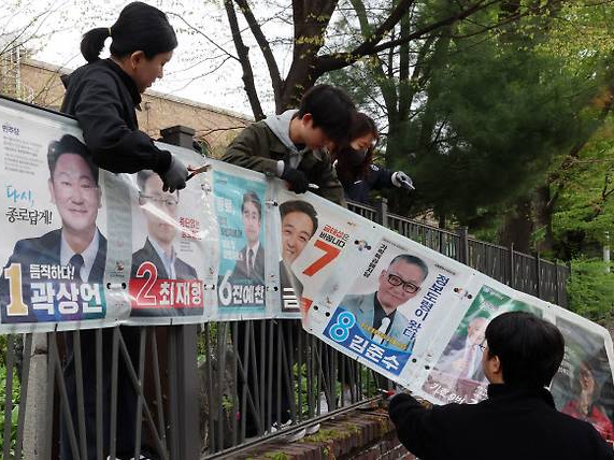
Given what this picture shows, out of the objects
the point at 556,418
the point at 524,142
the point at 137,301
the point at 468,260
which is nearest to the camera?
the point at 556,418

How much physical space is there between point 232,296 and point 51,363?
98cm

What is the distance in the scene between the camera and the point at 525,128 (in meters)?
9.57

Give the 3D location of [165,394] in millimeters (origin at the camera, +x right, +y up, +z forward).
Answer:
(-574, -667, 2846)

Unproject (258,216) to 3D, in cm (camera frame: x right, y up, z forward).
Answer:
(-23, 6, 331)

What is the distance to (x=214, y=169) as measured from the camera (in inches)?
119

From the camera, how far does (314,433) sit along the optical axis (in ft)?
12.3

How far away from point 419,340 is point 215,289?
1148 millimetres

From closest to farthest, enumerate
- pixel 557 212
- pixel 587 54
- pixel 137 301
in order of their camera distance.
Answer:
pixel 137 301, pixel 587 54, pixel 557 212

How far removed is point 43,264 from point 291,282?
156 cm

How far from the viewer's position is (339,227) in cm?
356

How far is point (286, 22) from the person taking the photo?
9947 millimetres

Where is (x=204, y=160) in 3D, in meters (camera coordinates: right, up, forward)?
(-0.43, 0.29, 2.95)

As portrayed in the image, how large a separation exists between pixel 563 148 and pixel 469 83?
2141 mm

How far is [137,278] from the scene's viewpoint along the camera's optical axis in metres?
2.49

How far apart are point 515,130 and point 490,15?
214 centimetres

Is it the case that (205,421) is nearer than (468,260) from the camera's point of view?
Yes

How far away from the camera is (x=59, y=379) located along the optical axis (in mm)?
2213

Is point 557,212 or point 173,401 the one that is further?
point 557,212

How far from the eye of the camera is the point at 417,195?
964cm

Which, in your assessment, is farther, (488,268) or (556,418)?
(488,268)

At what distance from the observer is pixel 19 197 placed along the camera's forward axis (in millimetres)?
2074

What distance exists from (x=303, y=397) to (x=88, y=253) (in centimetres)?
214
